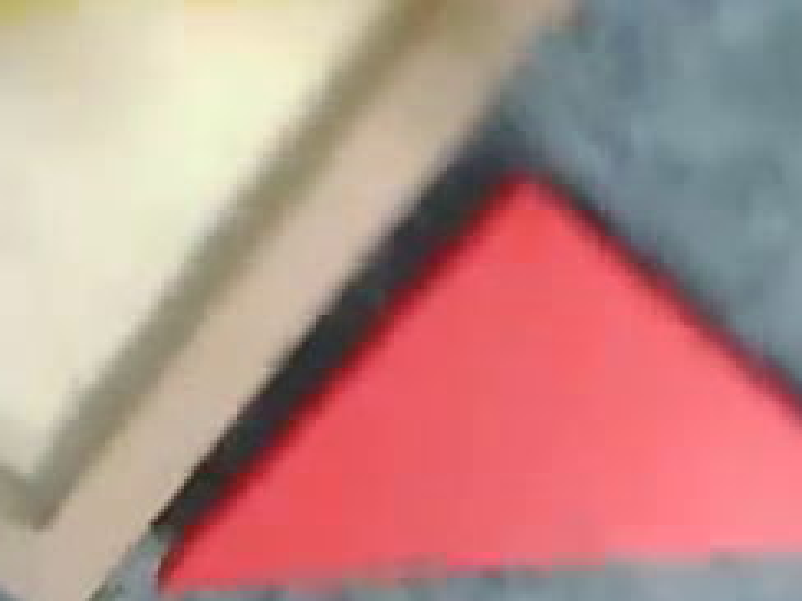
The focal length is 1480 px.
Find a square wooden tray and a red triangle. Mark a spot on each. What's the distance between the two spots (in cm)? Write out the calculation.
Square wooden tray: pixel (47, 510), depth ≈ 18.3 cm
Red triangle: pixel (543, 412), depth ≈ 17.3 cm
Offset in the image plane ≈ 6.1 cm
Depth offset = 18.3 − 17.3 = 1.0 cm
Straight-line distance = √(offset in the image plane² + depth offset²) = √(6.1² + 1.0²) = 6.2 cm
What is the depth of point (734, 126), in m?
0.169
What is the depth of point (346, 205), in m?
0.165
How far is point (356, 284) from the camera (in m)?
0.177
